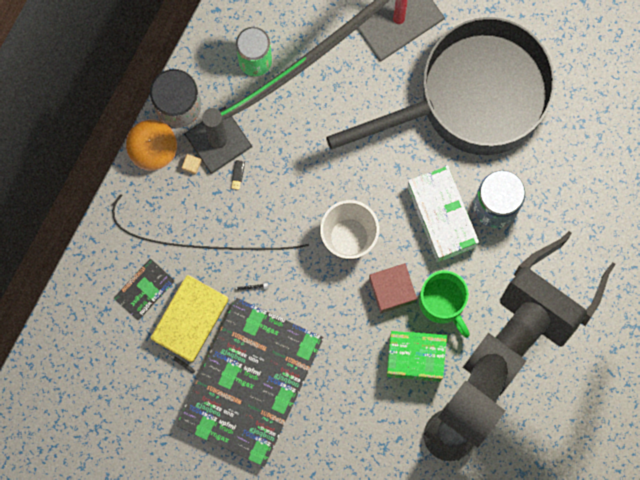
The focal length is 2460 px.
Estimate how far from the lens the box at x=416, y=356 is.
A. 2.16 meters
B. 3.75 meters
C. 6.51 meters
B

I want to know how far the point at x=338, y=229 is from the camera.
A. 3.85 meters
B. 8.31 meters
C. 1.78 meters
A

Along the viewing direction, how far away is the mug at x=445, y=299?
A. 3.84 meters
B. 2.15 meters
A

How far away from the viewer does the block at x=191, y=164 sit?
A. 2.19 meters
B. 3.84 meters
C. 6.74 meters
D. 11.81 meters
B

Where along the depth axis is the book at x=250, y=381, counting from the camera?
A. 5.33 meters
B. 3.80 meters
B

